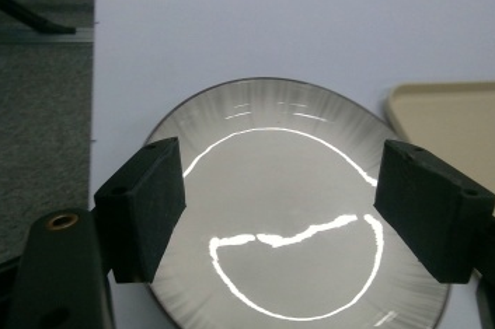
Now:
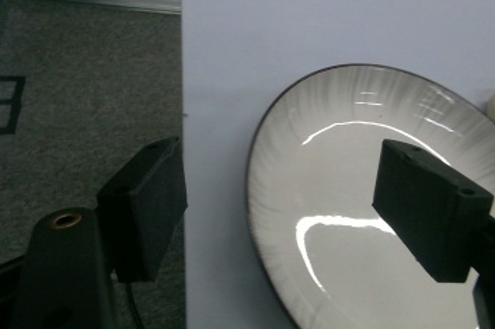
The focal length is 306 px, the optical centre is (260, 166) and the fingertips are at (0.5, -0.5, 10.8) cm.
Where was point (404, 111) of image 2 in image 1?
[300, 115]
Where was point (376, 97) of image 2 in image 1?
[272, 105]
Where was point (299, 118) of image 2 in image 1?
[195, 132]
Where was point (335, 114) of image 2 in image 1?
[233, 124]
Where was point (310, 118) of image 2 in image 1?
[207, 131]
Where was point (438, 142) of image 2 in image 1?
[334, 139]
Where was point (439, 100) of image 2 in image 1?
[329, 102]
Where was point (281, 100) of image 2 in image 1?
[169, 118]
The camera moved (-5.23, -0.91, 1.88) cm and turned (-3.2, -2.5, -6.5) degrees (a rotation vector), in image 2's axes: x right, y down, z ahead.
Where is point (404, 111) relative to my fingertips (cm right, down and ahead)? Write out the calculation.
Match in image 1: (300, 115)
Lens distortion: small
With the camera's turn undone = (300, 115) rotated by (3.2, 2.5, 6.5) degrees = (321, 103)
Parallax in x = 321 - 404 = -83 px
Pixels from centre = 321 - 260 = 61 px
Depth = (focal length × move right - pixels from centre × move ahead) / parallax = (306 × (-5.23) - 61 × 1.88) / (-83) = (-1600.38 - 114.68) / (-83) = -1715.06 / (-83) = 20.7 cm
Right of the camera = (x - centre x) × depth / focal length = (404 - 260) × 20.7 / 306 = 9.7 cm
Down from the camera = (y - centre y) × depth / focal length = (111 - 166) × 20.7 / 306 = -3.7 cm
From the fingertips = (right, down, depth) - fingertips = (9.7, -3.7, 20.7) - (0.5, -0.5, 10.8) = (9.2, -3.2, 9.9) cm
Between the fingers? no
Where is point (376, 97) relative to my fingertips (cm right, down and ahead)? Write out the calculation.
Match in image 1: (272, 105)
Lens distortion: small
With the camera's turn undone = (272, 105) rotated by (3.2, 2.5, 6.5) degrees = (294, 89)
Parallax in x = 294 - 376 = -82 px
Pixels from centre = 294 - 260 = 34 px
Depth = (focal length × move right - pixels from centre × move ahead) / parallax = (306 × (-5.23) - 34 × 1.88) / (-82) = (-1600.38 - 63.92) / (-82) = -1664.3 / (-82) = 20.3 cm
Right of the camera = (x - centre x) × depth / focal length = (376 - 260) × 20.3 / 306 = 7.7 cm
Down from the camera = (y - centre y) × depth / focal length = (97 - 166) × 20.3 / 306 = -4.6 cm
From the fingertips = (right, down, depth) - fingertips = (7.7, -4.6, 20.3) - (0.5, -0.5, 10.8) = (7.2, -4.1, 9.5) cm
Between the fingers? no
